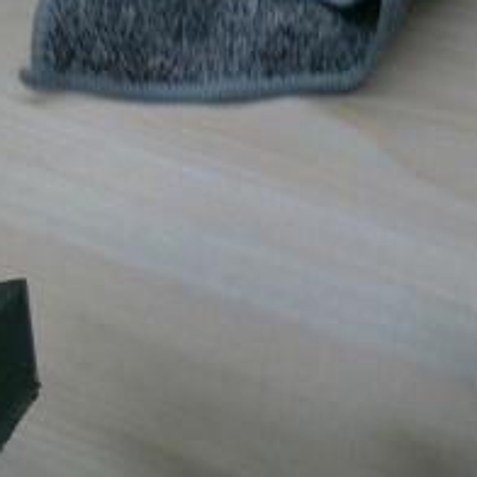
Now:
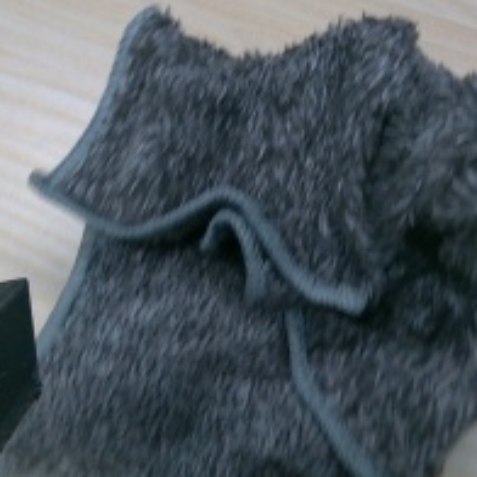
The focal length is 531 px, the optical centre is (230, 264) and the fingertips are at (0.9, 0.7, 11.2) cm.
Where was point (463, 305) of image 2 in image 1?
out of view
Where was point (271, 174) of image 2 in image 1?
out of view
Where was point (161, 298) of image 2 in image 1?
out of view
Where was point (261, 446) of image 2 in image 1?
[271, 19]
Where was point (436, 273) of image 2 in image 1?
out of view
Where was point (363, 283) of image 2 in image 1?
out of view
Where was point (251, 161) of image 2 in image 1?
out of view
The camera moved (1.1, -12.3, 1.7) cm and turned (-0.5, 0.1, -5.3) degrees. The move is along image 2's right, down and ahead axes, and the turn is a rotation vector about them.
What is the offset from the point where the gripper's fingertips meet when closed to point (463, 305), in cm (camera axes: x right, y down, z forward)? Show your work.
In image 1: out of view, so can't triangulate
Depth ≈ 15.4 cm
Right of the camera = (x − centre x) × depth / focal length = (463 − 230) × 15.4 / 531 = 6.8 cm
Down from the camera = (y − centre y) × depth / focal length = (305 − 264) × 15.4 / 531 = 1.2 cm
Offset = (right, down, depth) − fingertips = (6.8, 1.2, 15.4) − (0.9, 0.7, 11.2) = (5.9, 0.5, 4.2) cm
Between the fingers? no
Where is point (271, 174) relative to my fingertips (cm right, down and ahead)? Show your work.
In image 1: out of view, so can't triangulate
Depth ≈ 15.9 cm
Right of the camera = (x − centre x) × depth / focal length = (271 − 230) × 15.9 / 531 = 1.2 cm
Down from the camera = (y − centre y) × depth / focal length = (174 − 264) × 15.9 / 531 = -2.7 cm
Offset = (right, down, depth) − fingertips = (1.2, -2.7, 15.9) − (0.9, 0.7, 11.2) = (0.3, -3.4, 4.7) cm
Between the fingers? no
